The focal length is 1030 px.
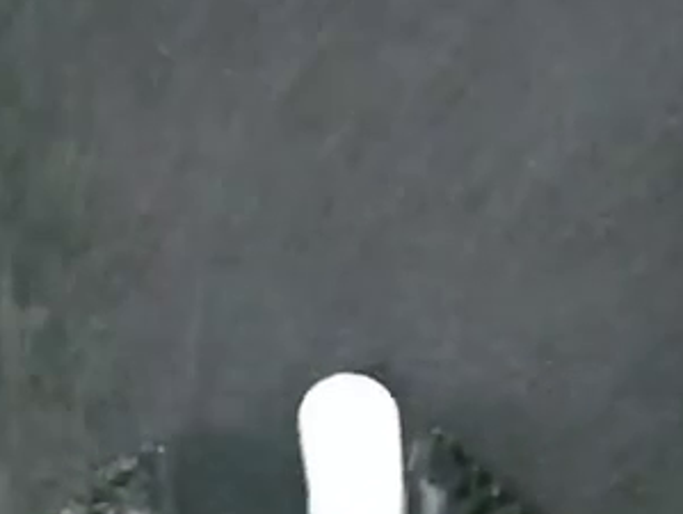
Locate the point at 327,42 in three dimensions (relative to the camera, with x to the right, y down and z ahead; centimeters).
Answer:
(-0.2, -2.4, 11.7)

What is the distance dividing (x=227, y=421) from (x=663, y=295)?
56 millimetres

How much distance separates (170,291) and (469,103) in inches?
1.59

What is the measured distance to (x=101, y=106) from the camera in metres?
0.114

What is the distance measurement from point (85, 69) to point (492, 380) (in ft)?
0.199

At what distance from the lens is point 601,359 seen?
0.429ft

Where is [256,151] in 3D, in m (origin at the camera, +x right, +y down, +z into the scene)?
(-0.010, -0.012, 0.118)

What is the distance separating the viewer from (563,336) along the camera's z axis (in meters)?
0.129

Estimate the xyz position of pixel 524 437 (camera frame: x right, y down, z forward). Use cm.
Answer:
(2.3, 2.3, 13.1)

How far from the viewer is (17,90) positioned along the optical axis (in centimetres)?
11.2

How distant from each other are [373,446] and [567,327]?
0.028 metres

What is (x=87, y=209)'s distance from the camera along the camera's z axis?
0.116 m

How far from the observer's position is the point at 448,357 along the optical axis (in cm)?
12.7

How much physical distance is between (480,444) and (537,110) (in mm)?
41

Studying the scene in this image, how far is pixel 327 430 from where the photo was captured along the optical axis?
0.123 metres

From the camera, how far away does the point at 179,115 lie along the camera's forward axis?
11.6cm

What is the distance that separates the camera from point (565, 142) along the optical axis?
0.408 feet
